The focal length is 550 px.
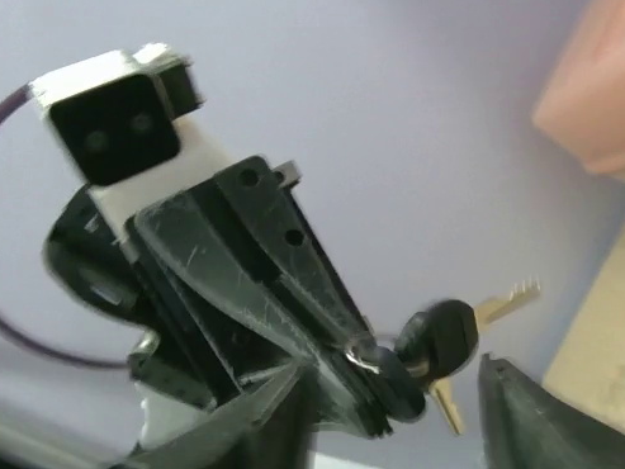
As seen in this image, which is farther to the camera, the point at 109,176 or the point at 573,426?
the point at 109,176

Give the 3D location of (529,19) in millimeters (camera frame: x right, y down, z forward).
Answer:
(306, -306, 750)

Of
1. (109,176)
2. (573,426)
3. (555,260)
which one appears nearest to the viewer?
(573,426)

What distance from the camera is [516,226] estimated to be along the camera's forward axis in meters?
0.76

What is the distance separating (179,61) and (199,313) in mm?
103

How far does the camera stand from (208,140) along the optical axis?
10.19 inches

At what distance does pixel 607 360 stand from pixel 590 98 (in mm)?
310

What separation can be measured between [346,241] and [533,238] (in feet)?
0.88

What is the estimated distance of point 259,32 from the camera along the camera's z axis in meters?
0.77

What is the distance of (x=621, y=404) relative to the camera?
1.792 feet

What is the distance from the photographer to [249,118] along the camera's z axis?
769mm

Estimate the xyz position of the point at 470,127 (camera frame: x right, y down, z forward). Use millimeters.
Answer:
(223, -152, 757)

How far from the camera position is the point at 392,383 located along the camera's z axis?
0.528 feet

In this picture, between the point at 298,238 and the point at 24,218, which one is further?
the point at 24,218

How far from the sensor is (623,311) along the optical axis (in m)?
0.63

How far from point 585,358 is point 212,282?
1.999 ft

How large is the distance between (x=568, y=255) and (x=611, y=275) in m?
0.08

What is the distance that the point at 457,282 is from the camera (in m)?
0.76

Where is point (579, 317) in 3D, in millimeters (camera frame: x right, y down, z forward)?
(376, 117, 722)

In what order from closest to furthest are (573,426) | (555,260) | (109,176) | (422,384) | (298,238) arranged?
(573,426) → (422,384) → (298,238) → (109,176) → (555,260)

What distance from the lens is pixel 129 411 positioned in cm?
78.7

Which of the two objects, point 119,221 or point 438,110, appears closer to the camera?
point 119,221

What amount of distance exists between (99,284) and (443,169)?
1.806ft
